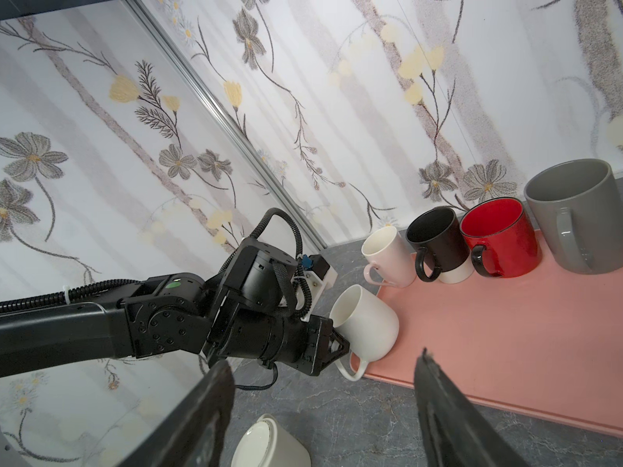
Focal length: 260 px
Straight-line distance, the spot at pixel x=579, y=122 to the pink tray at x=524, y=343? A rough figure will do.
Around 37 centimeters, point to point.
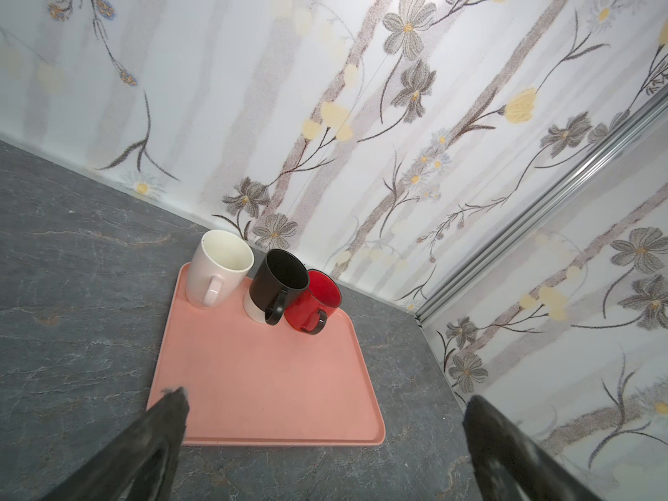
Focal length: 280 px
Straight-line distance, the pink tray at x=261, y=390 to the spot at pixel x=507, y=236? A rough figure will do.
Around 79 centimeters, point to point.
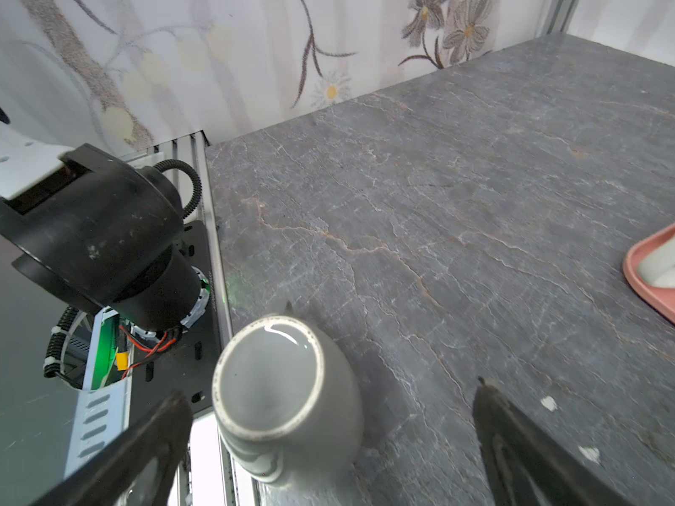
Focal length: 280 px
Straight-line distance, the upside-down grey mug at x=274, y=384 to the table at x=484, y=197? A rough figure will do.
Around 29 centimeters, point to point.
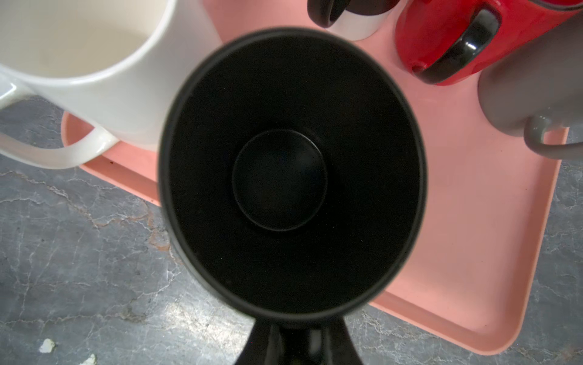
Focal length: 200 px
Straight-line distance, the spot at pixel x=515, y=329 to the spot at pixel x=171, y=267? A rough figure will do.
Around 28 centimeters, point to point.
